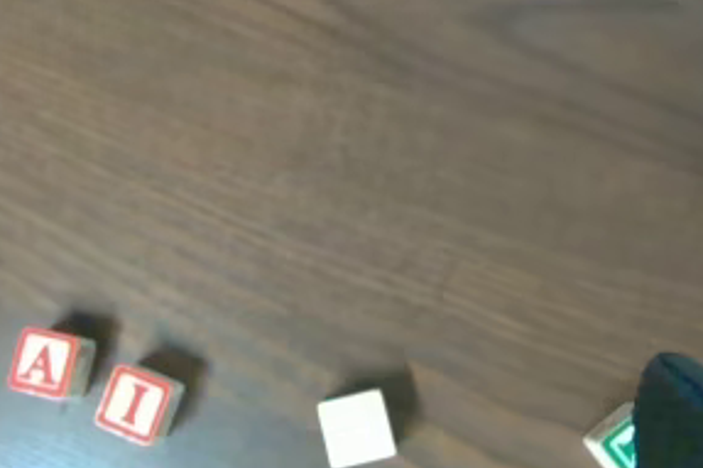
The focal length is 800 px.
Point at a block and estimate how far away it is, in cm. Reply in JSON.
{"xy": [353, 417], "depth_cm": 37.1}
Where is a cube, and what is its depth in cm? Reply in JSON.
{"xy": [143, 393], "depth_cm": 38.5}
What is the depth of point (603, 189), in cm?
41.8
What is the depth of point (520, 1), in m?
0.455
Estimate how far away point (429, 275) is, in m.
0.416
